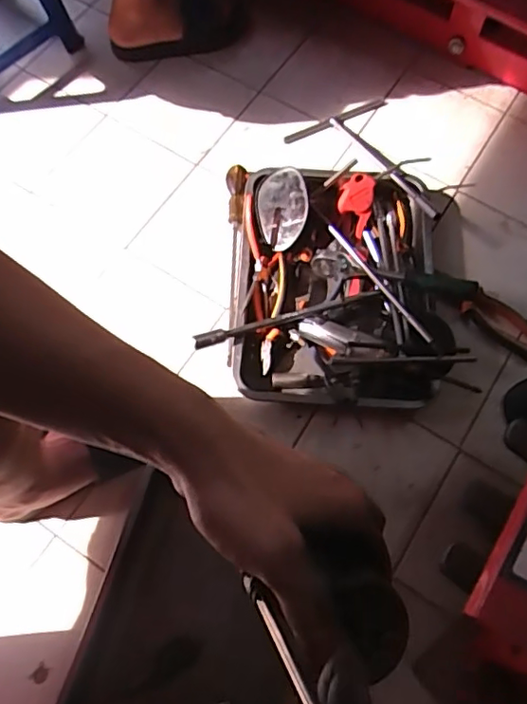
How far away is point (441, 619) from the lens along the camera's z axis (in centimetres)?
69.6

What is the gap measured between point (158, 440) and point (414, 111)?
3.235 feet

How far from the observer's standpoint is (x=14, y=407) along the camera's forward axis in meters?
0.273

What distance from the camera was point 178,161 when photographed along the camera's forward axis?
1.007m

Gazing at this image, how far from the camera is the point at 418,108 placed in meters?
1.054

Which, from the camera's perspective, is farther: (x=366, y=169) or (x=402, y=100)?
(x=402, y=100)

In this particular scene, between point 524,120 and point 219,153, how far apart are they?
1.877 feet

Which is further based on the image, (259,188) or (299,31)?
(299,31)

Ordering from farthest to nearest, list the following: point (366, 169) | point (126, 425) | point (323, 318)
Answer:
point (366, 169), point (323, 318), point (126, 425)

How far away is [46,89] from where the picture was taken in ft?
3.529

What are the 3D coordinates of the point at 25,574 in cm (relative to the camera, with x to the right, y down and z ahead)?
(-31.6, 29.4, 74.9)

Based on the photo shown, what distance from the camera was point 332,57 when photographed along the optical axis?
109.9 cm

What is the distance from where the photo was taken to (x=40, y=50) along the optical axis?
109.2cm

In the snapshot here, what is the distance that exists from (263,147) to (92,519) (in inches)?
26.96

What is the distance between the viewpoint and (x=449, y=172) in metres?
0.981

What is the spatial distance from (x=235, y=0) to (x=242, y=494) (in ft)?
3.786

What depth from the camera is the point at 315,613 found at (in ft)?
0.763

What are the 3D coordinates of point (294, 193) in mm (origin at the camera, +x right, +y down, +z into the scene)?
(48, -248, 882)

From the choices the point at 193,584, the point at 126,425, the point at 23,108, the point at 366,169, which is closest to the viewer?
the point at 126,425

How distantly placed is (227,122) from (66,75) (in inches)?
13.08

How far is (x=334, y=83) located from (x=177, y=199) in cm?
38.7

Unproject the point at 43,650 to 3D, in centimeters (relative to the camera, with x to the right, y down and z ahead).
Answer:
(-28.2, 38.1, 72.3)

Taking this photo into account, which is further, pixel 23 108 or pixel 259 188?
pixel 23 108
